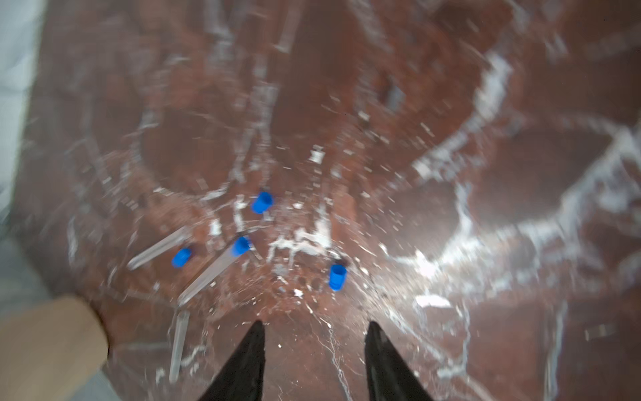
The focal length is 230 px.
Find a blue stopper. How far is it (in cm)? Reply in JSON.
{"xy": [337, 272], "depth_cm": 22.5}
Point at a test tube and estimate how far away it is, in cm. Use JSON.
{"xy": [239, 248], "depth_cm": 25.3}
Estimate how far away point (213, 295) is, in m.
0.303
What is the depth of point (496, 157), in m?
0.163
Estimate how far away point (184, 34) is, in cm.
23.4
